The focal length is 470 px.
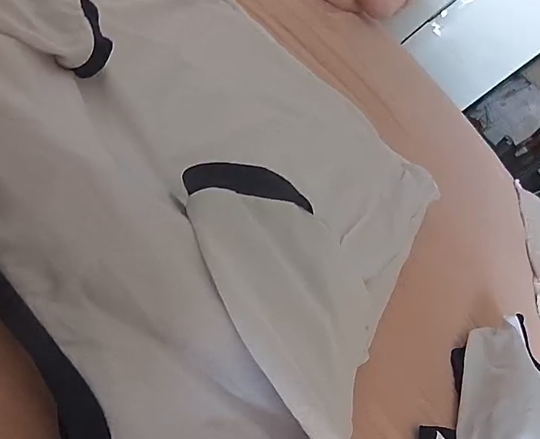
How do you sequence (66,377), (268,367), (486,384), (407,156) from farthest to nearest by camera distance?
1. (407,156)
2. (486,384)
3. (268,367)
4. (66,377)

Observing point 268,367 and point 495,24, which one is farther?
point 495,24

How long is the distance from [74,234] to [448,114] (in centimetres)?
99.8

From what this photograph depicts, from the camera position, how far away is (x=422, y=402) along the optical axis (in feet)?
0.873

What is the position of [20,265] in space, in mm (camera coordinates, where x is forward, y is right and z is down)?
(137, -80, 11)

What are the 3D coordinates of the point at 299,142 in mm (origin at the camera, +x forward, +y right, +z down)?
(348, 22, -58)

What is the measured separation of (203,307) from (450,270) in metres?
0.332

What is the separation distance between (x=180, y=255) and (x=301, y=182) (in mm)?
156

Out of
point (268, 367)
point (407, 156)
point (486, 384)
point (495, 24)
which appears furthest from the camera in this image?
point (495, 24)

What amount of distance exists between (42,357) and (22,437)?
26 mm

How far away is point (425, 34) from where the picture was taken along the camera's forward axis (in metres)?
1.823

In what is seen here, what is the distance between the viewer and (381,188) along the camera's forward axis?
40.0cm

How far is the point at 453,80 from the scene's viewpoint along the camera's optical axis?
6.126ft

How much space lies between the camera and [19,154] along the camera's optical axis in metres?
0.154

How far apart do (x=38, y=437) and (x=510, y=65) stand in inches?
82.75

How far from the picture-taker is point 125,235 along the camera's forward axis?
0.525 ft

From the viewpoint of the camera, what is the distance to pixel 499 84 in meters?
1.835

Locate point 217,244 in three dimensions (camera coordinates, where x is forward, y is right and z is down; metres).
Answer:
(0.180, -0.020, 0.009)

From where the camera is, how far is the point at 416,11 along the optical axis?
1783 millimetres

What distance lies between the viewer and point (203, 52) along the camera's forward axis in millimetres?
350

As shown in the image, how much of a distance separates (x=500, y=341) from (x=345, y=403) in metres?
0.223

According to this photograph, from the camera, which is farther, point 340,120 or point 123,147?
point 340,120

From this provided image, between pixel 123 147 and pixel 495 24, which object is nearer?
pixel 123 147
